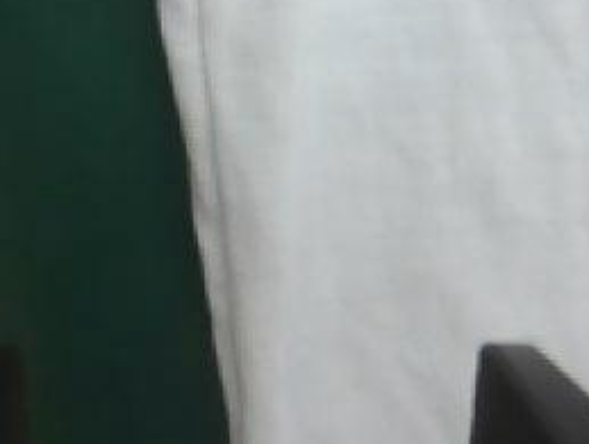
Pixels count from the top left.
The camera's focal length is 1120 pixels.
1. Please report the distance between the lens and the spot at (x=453, y=158). Spell it out.
eighteen centimetres
2. The spot at (x=337, y=329) vs the spot at (x=569, y=433): how much deeper into the scene is the first? Spell it out.
nine centimetres
3. Looking at this photo, what's the depth of the spot at (x=503, y=89)? Spell it out.
eighteen centimetres
4. distance the spot at (x=160, y=347) and the spot at (x=337, y=329)
Spell it out.
three centimetres
5. depth of the spot at (x=135, y=303)
Spell it out.
nineteen centimetres
6. What's the distance to the spot at (x=542, y=276) from the camera position? Spell it out.
nineteen centimetres
7. What distance separates the spot at (x=160, y=347) from the camera? Spell it out.
nineteen centimetres
